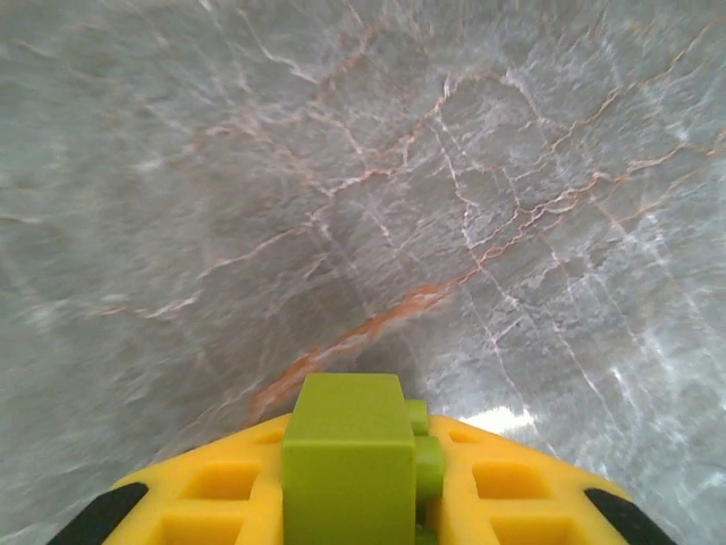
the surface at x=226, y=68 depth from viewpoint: 10 cm
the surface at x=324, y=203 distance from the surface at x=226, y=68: 4 cm
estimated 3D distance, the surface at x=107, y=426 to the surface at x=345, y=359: 6 cm
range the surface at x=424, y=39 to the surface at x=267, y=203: 5 cm
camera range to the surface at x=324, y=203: 10 cm
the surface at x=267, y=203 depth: 10 cm
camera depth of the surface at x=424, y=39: 10 cm
